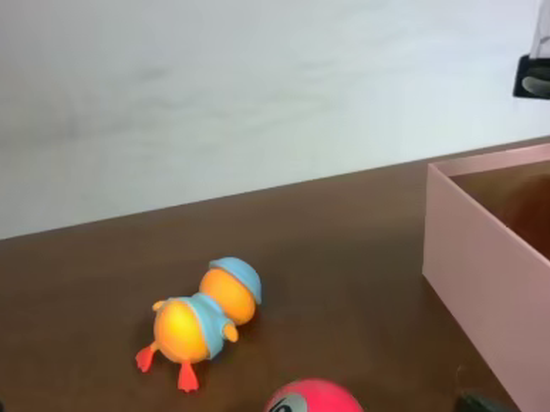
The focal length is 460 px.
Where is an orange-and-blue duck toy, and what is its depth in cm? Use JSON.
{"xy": [196, 320], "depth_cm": 33.5}
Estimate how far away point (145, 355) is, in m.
0.364
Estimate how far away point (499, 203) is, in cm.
34.3
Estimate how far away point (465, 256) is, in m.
0.308
